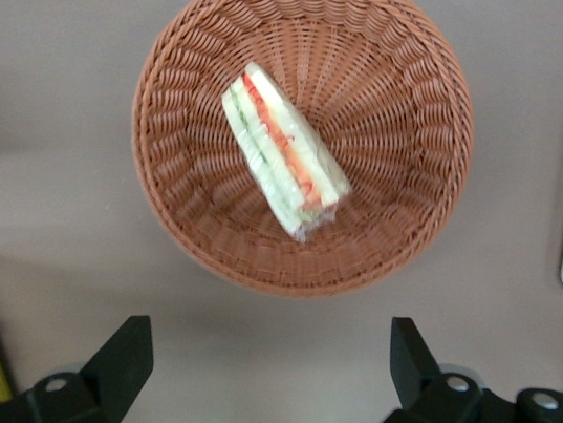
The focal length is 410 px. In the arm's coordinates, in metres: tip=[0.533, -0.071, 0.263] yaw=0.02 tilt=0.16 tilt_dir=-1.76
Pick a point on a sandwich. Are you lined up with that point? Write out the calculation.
Sandwich: pixel (283, 162)
Where the gripper would land: (293, 205)
Error right in the image ≈ -0.007 m
Error up in the image ≈ 0.026 m
Image right, in the arm's axes = (cos(yaw), sin(yaw)) = (cos(0.02), sin(0.02)) = (1.000, 0.020)
Image up, in the arm's axes = (-sin(yaw), cos(yaw)) = (-0.020, 1.000)
Move = error right × image right + error up × image up = -0.007 × (1.000, 0.020) + 0.026 × (-0.020, 1.000) = (-0.008, 0.026) m
New position = tip + move = (0.533, -0.071) + (-0.008, 0.026) = (0.525, -0.045) m
Length of the move = √((-0.008)² + 0.026²) = 0.027 m
Lined up (within 0.02 m)? 0.027 ≥ 0.02, so no
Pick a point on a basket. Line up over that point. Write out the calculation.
Basket: pixel (407, 72)
Where the gripper would land: (293, 205)
Error right in the image ≈ 0.098 m
Error up in the image ≈ 0.087 m
Image right, in the arm's axes = (cos(yaw), sin(yaw)) = (cos(0.02), sin(0.02)) = (1.000, 0.020)
Image up, in the arm's axes = (-sin(yaw), cos(yaw)) = (-0.020, 1.000)
Move = error right × image right + error up × image up = 0.098 × (1.000, 0.020) + 0.087 × (-0.020, 1.000) = (0.096, 0.089) m
New position = tip + move = (0.533, -0.071) + (0.096, 0.089) = (0.629, 0.018) m
Length of the move = √(0.096² + 0.089²) = 0.131 m
Lined up before moving (within 0.02 m)? 0.131 ≥ 0.02, so no
